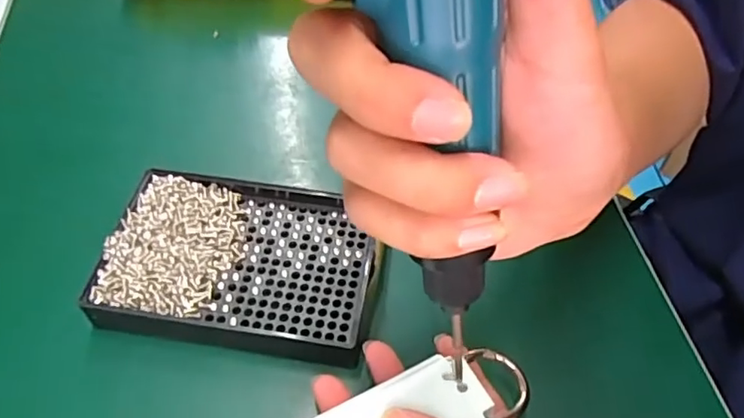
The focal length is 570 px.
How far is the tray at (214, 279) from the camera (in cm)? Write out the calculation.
Opposite edges: (103, 243), (377, 287)
True span ≈ 14.9 cm
Apparent span = √((377 − 103)² + (287 − 243)²) = 278 px
Distance = focal length × true span ÷ apparent span = 570 × 14.9 ÷ 278 = 30.6 cm
